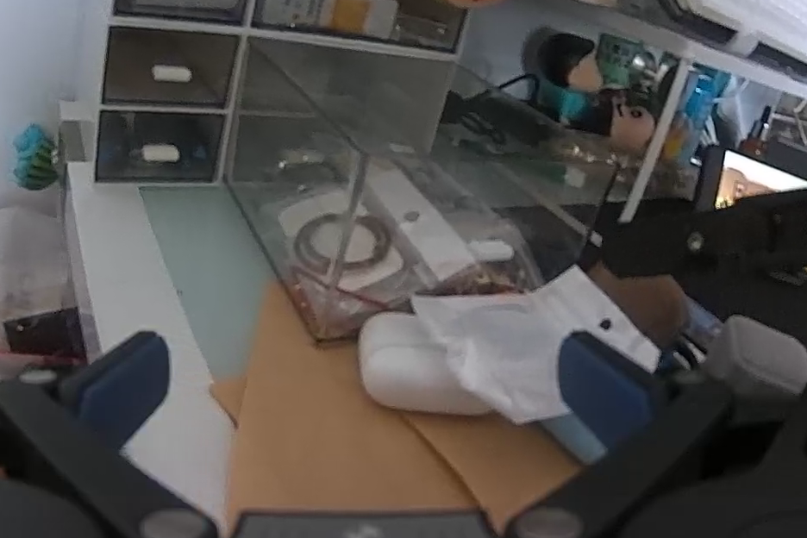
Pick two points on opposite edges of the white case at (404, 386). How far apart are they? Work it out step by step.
Physical size ≈ 3.0 cm
Opposite edges: (382, 405), (445, 353)
Size in the image = √((445 - 382)² + (405 - 353)²) = 82 px
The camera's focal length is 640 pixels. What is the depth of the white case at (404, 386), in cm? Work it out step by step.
Distance = focal length · physical size / size in the image = 640 · 3.0 / 82 = 23.4 cm
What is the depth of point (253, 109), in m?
0.353
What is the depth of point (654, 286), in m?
0.259
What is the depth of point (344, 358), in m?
0.249
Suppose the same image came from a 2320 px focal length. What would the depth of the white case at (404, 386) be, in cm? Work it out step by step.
Distance = focal length · physical size / size in the image = 2320 · 3.0 / 82 = 84.9 cm
